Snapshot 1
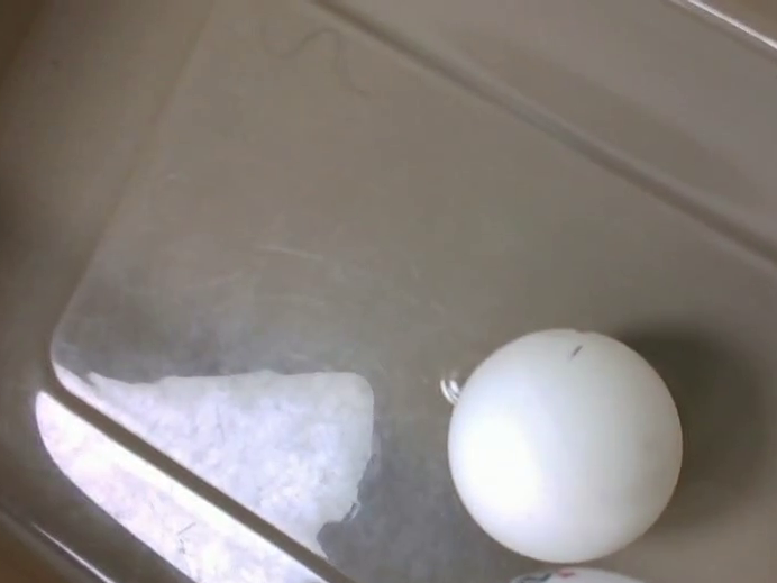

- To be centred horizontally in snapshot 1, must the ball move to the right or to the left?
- Left.
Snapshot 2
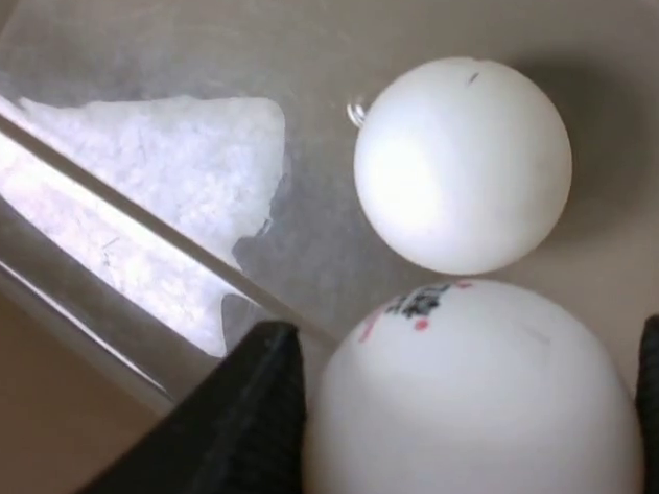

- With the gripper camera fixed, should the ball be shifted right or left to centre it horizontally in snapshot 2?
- Left.
